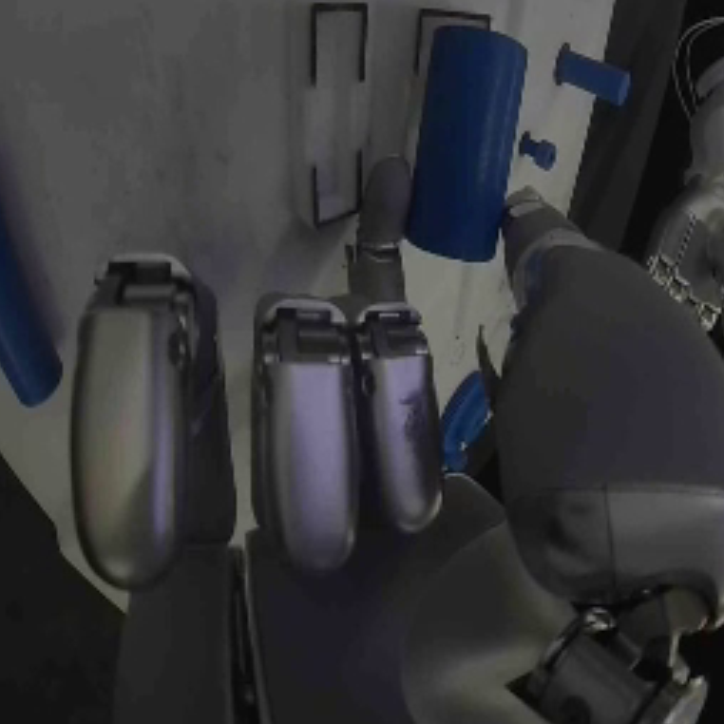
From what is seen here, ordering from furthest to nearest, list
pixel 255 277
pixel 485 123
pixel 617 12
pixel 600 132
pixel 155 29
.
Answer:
1. pixel 600 132
2. pixel 617 12
3. pixel 255 277
4. pixel 485 123
5. pixel 155 29

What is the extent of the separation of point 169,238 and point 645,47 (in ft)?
1.57

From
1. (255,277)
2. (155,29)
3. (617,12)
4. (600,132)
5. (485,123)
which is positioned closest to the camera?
(155,29)

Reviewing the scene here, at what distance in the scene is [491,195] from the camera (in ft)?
0.35

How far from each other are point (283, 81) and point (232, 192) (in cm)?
3.0

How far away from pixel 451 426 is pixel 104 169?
10.43 inches

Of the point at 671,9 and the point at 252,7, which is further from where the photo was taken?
the point at 671,9

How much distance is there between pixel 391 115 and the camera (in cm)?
11.2

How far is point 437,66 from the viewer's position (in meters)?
0.10

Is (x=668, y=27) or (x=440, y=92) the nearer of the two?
(x=440, y=92)

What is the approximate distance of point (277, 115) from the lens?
0.341 feet

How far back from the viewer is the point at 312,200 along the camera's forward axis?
11.4cm

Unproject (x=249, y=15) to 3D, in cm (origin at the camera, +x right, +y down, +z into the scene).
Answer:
(-3.4, -7.1, 8.3)

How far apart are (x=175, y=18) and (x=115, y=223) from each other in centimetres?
4.5

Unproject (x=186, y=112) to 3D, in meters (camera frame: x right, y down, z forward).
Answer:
(-0.049, -0.049, 0.088)

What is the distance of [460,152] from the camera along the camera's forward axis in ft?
0.33

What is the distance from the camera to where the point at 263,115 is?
101 millimetres

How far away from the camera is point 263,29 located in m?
0.09

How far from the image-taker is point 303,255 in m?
0.14

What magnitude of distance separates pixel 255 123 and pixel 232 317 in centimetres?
5.3

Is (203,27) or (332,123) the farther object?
(332,123)

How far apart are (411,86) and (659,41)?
1.572 feet

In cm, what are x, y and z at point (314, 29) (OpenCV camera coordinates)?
(-1.5, -6.8, 8.4)
